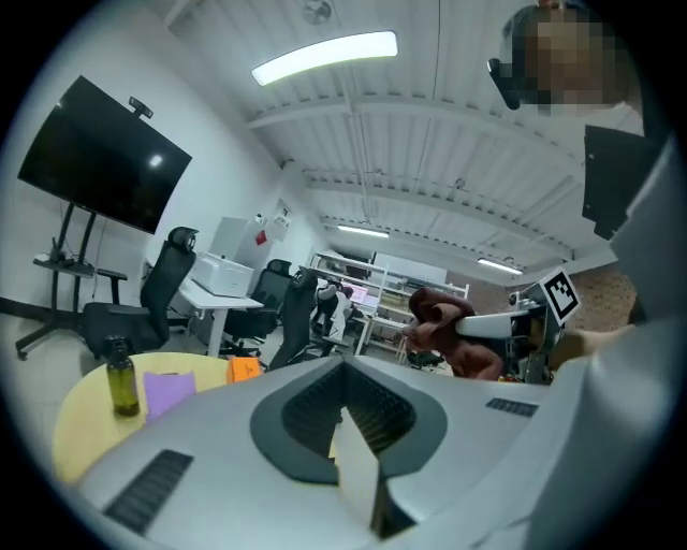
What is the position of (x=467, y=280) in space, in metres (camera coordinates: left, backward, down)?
(-4.997, -5.804, 0.401)

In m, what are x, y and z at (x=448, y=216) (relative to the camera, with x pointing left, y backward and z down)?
(-2.506, -3.524, -1.379)

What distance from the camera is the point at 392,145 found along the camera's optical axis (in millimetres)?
2204

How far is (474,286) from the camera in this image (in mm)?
5704

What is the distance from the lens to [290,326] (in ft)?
4.131

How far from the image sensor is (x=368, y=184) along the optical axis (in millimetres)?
3439

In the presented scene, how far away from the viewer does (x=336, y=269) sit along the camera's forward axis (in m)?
6.161

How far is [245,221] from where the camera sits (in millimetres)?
2031

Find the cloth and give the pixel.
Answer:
[451, 323]

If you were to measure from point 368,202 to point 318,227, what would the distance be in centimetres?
233.5

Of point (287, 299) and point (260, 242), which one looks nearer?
point (287, 299)

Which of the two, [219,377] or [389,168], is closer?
[219,377]

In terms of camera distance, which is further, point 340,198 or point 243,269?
point 340,198

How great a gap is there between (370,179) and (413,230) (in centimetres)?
240.4

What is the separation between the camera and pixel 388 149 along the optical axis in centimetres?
232.2

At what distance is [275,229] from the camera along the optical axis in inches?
134.43

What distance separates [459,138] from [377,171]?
1.680m

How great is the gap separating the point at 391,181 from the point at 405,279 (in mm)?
3401
